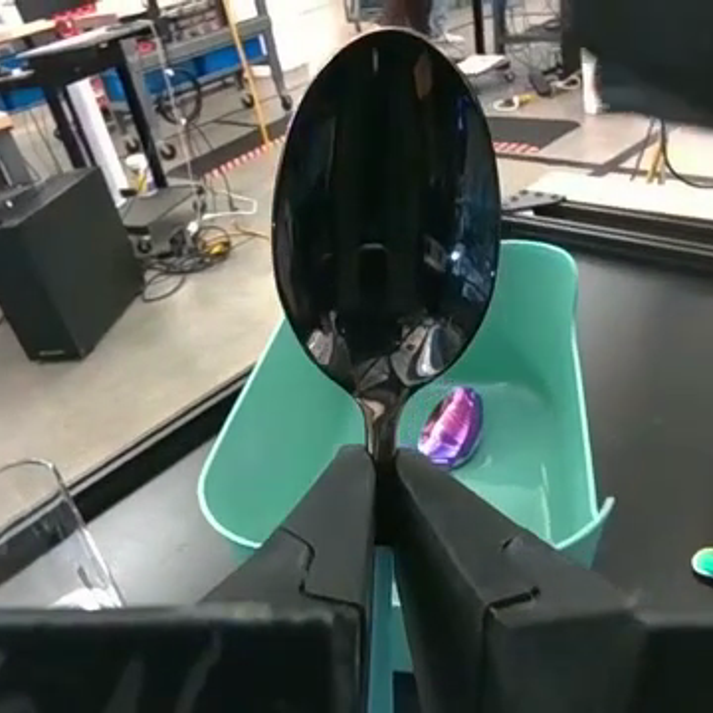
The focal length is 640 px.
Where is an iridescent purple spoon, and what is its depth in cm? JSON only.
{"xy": [450, 434], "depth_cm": 43.4}
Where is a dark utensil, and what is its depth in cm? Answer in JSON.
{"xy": [385, 195], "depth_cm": 9.3}
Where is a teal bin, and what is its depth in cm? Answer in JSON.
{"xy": [292, 422], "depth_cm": 41.3}
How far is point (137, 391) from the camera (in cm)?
219.3
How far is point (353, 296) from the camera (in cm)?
9.7
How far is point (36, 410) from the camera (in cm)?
220.9
